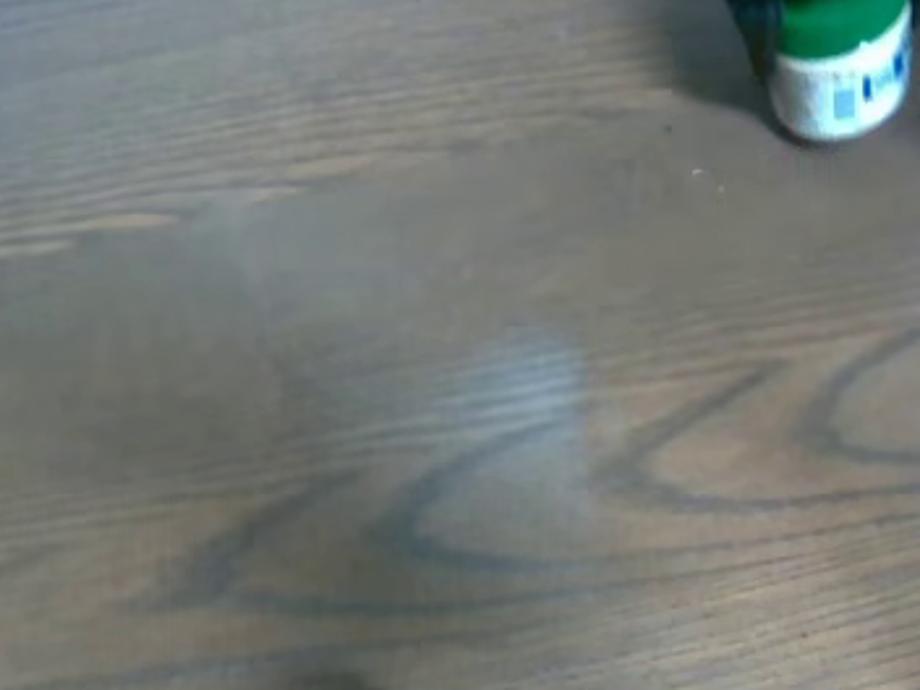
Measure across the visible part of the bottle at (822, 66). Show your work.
Real size ≈ 7.2 cm
Edge pixels: (772, 66), (908, 66)
Apparent size = 908 - 772 = 136 px
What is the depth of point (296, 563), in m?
0.395
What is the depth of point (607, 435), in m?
0.414
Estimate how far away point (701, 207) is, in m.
0.466
